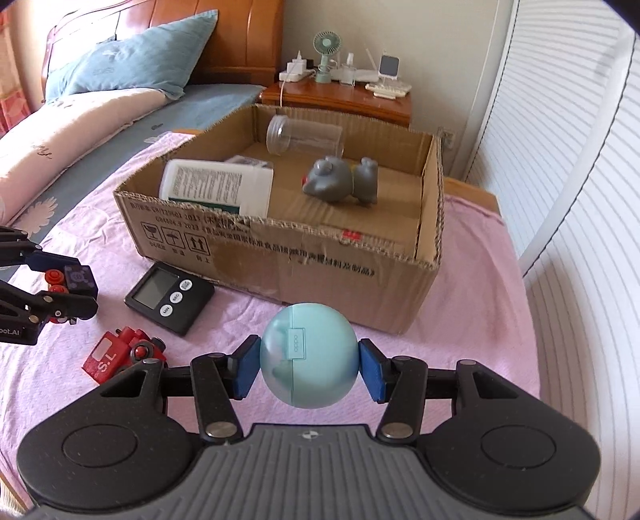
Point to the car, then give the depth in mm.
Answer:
(76,280), 190 mm

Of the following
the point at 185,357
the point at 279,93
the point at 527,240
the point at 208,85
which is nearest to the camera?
the point at 185,357

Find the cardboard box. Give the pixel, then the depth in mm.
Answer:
[303,256], 182 mm

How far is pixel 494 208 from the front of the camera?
0.35m

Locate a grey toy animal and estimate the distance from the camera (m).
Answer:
(340, 180), 0.260 m

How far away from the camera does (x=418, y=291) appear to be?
0.17 m

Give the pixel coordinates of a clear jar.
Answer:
[303, 135]

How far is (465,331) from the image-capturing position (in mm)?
222

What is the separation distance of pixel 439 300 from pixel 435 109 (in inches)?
44.93

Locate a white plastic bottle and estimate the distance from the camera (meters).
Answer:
[220, 185], 0.200 meters

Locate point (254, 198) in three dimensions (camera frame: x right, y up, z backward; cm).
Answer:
(-4.0, 5.4, -20.5)

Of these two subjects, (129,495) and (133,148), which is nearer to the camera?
(129,495)

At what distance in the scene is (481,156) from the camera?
0.98 metres

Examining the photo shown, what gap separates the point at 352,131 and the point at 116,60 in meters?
1.09

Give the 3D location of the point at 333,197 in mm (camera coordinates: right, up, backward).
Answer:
(22, 71, -269)

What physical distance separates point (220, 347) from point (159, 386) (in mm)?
134

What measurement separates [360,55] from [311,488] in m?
1.30

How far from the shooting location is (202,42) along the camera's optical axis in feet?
2.61

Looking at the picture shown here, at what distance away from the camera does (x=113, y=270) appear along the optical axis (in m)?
0.25

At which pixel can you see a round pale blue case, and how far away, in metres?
(308,355), 0.112 metres

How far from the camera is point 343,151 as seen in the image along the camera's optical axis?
368 millimetres

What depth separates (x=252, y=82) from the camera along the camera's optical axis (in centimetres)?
93.5

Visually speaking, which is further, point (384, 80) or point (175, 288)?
point (384, 80)
